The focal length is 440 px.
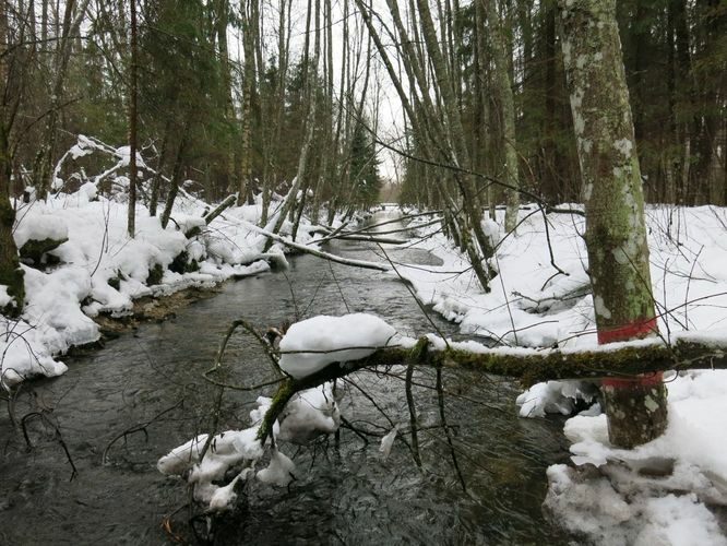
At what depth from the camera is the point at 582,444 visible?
9.14ft

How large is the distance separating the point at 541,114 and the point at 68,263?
538 inches

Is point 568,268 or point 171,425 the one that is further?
point 568,268

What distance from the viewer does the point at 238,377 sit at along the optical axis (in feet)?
16.4

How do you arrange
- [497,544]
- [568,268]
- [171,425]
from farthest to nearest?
[568,268]
[171,425]
[497,544]

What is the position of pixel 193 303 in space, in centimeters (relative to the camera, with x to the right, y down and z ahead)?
(-350, 62, 897)

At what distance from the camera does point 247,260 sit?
13219 mm

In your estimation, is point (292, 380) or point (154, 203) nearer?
point (292, 380)

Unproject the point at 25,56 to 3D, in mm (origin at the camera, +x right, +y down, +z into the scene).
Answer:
(-5070, -3252, 6531)

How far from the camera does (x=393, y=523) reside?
9.09 feet

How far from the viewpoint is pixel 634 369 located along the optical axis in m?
2.10

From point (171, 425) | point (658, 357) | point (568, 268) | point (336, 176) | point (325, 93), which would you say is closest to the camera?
point (658, 357)

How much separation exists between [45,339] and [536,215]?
13874 millimetres

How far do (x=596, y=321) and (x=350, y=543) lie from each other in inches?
78.1

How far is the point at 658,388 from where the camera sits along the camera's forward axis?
95.3 inches

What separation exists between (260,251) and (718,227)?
37.2ft

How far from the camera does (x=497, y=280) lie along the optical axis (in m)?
8.26

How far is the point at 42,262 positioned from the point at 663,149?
14.8m

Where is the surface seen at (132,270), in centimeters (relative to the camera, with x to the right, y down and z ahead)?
(-462, -5, 870)

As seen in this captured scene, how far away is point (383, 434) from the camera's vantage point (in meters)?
3.67

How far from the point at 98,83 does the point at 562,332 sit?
399 inches

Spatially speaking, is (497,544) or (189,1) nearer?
(497,544)

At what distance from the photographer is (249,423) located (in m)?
3.95
